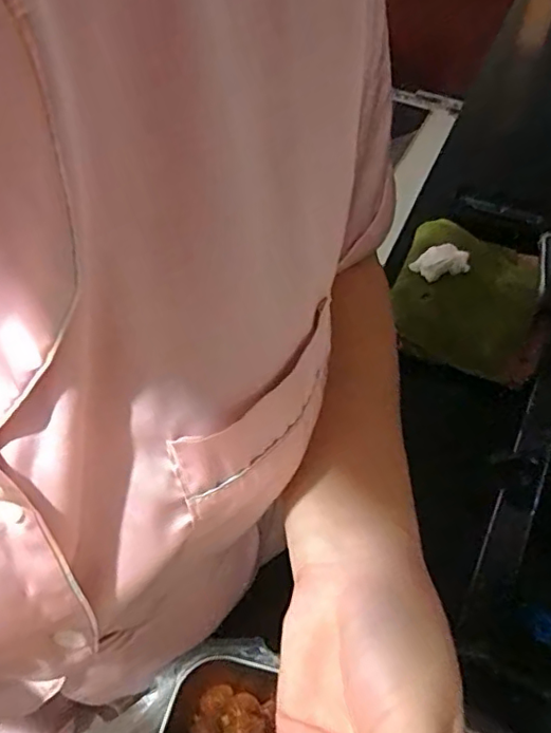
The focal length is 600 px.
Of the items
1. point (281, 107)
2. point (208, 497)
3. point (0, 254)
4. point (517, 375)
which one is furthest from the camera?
point (517, 375)

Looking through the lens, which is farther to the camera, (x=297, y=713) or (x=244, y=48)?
(x=297, y=713)

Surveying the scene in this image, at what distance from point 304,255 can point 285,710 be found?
0.18 m

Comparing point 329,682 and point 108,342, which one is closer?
point 108,342

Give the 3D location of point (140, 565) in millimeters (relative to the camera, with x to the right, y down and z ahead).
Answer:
(-52, 77, 233)

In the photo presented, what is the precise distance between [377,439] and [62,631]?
0.16 metres

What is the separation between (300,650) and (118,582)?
0.08 meters

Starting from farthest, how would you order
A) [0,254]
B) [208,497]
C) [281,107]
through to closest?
[208,497] > [281,107] > [0,254]

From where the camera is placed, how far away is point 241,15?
0.569ft

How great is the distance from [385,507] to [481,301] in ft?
1.28

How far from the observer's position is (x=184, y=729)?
0.41 metres

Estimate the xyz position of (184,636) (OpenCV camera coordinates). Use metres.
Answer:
(-0.057, 0.173, 0.383)

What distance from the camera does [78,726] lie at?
0.50 metres

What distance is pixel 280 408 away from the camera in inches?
8.74

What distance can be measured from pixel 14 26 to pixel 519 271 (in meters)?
0.54

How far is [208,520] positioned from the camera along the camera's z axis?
234mm

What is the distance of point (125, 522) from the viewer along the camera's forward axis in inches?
8.81

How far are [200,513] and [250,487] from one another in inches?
0.83

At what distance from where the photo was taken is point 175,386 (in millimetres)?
204

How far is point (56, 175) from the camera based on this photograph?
0.492 feet

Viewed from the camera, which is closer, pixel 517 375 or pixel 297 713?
pixel 297 713

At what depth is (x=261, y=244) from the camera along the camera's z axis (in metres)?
0.20

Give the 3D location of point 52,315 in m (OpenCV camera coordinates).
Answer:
(-0.060, -0.014, 0.165)
